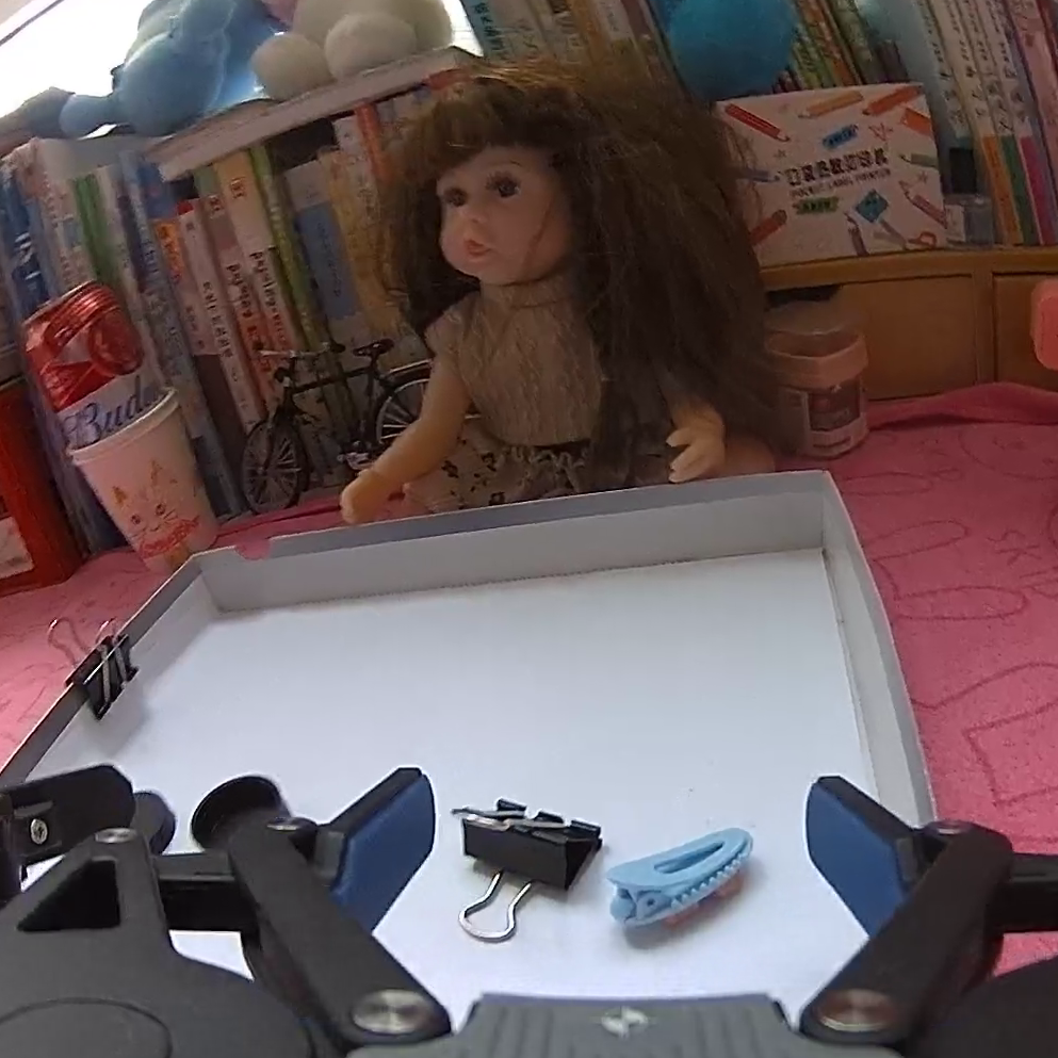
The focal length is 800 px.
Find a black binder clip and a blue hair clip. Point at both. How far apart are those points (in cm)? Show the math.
Black binder clip: at (534, 844), depth ≈ 19.8 cm
Blue hair clip: at (681, 876), depth ≈ 18.3 cm
Difference across the image ≈ 3.7 cm
Depth difference = 19.8 - 18.3 = 1.5 cm
Straight-line distance = √(difference across the image² + depth difference²) = √(3.7² + 1.5²) = 4.0 cm
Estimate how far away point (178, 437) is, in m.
0.42
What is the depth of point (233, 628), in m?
0.35
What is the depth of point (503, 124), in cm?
28.4
